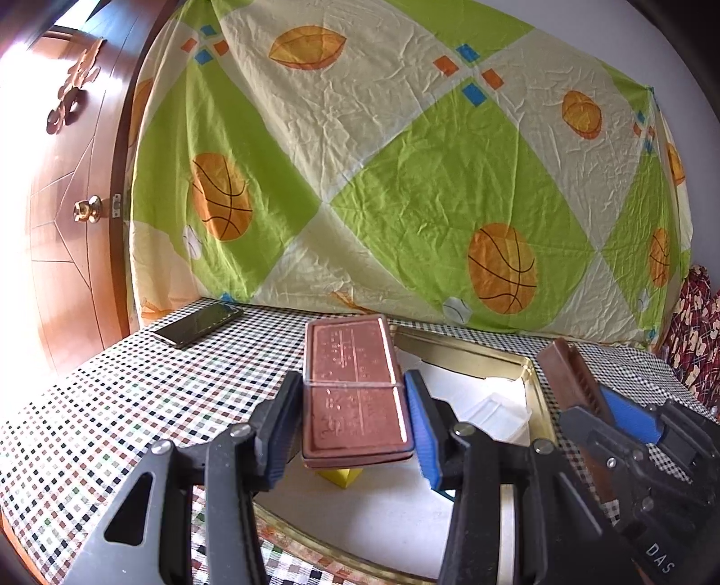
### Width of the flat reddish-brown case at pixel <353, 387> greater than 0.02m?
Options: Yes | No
Yes

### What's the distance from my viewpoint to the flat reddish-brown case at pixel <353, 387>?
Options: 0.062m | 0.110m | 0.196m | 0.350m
0.110m

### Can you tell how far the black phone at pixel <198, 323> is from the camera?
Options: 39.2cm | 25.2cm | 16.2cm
39.2cm

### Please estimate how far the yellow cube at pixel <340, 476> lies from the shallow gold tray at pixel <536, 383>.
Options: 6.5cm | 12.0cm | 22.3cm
22.3cm

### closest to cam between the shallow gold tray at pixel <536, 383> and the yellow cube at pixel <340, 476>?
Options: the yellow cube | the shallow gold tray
the yellow cube

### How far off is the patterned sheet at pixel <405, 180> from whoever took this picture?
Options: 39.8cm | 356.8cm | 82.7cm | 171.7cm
39.8cm

